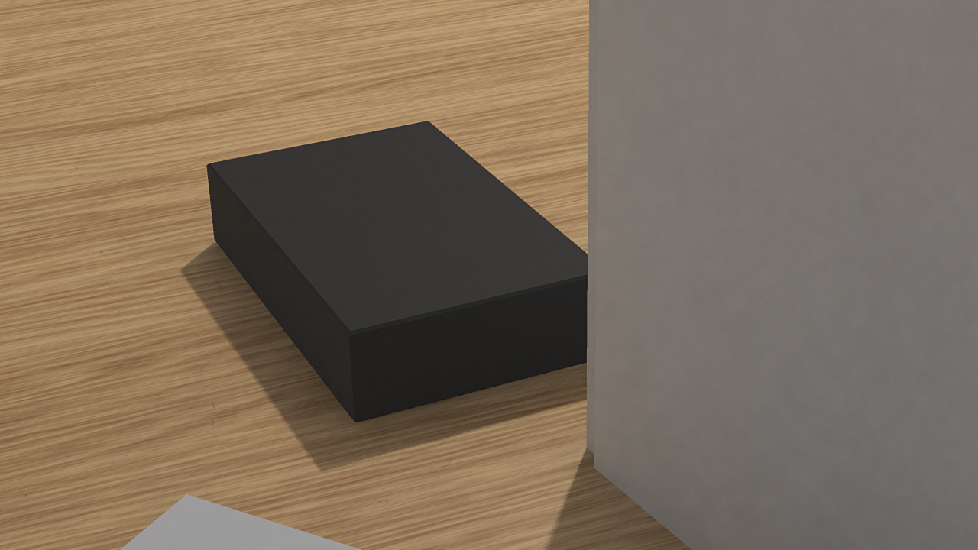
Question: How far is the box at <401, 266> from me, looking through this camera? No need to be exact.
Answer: Approximately 465mm

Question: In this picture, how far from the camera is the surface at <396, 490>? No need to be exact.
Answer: Approximately 419mm

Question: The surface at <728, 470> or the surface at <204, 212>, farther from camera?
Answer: The surface at <204, 212>

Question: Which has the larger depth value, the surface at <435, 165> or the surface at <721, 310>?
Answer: The surface at <435, 165>

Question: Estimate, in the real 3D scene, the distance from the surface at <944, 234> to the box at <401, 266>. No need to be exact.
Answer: Approximately 198mm

